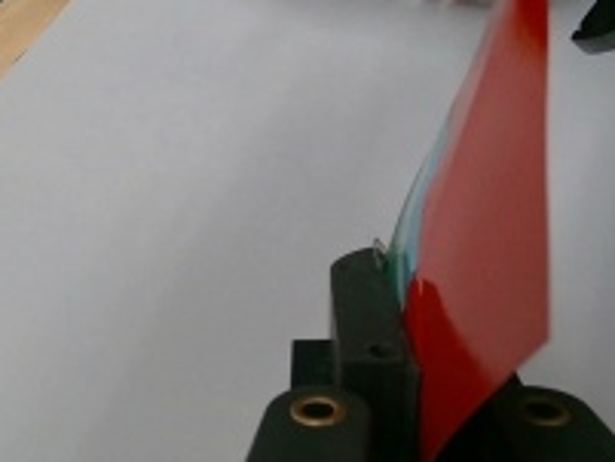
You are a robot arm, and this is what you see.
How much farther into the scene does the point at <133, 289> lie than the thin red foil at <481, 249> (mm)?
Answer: 255 millimetres
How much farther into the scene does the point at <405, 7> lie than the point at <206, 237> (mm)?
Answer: 79 millimetres
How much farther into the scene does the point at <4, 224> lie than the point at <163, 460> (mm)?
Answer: 95 millimetres
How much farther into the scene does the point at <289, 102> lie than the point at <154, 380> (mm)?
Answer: 91 millimetres
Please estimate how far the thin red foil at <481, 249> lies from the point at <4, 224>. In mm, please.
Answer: 350 millimetres
